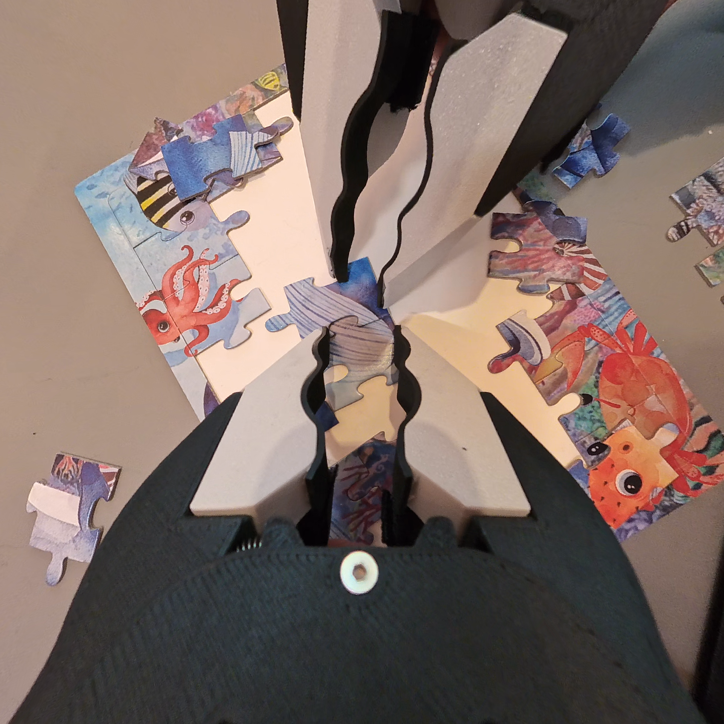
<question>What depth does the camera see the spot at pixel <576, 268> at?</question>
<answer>157 millimetres.</answer>
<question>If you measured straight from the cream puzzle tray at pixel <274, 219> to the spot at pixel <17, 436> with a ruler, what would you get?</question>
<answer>175 millimetres.</answer>
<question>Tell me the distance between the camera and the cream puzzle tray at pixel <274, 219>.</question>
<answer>164 millimetres.</answer>
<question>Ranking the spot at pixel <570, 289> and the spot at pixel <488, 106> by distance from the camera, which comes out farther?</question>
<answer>The spot at pixel <570, 289>.</answer>
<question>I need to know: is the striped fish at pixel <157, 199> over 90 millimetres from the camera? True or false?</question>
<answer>True.</answer>
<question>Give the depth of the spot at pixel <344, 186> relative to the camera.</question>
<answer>112 millimetres.</answer>
